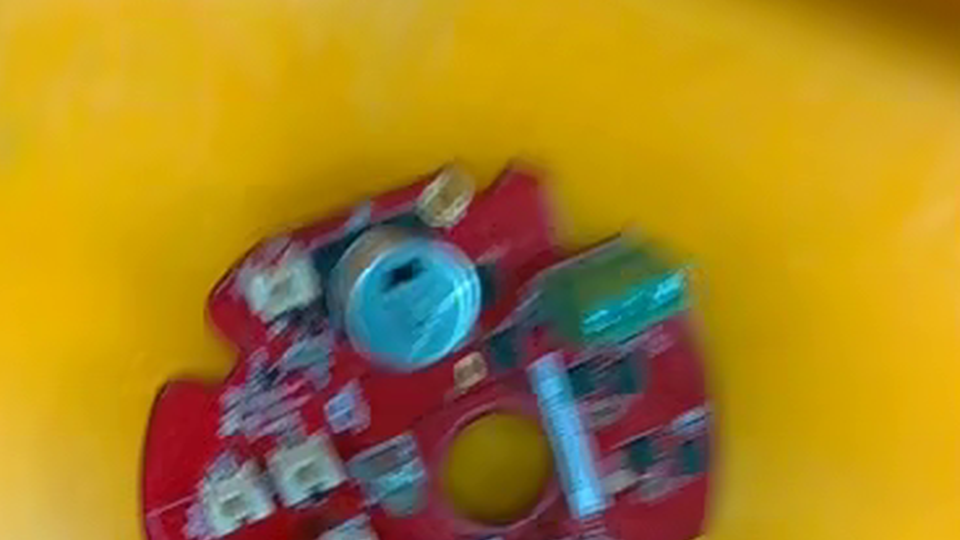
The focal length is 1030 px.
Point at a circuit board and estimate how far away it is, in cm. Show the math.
Pixel: (309, 530)
Edge pixels: (144, 463), (708, 463)
Apparent span = 708 − 144 = 564 px
Physical span ≈ 8.9 cm
Depth = focal length × physical span ÷ apparent span = 1030 × 8.9 ÷ 564 = 16.3 cm
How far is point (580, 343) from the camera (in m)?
0.143
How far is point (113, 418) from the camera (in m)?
0.158
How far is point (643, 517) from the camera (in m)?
0.168
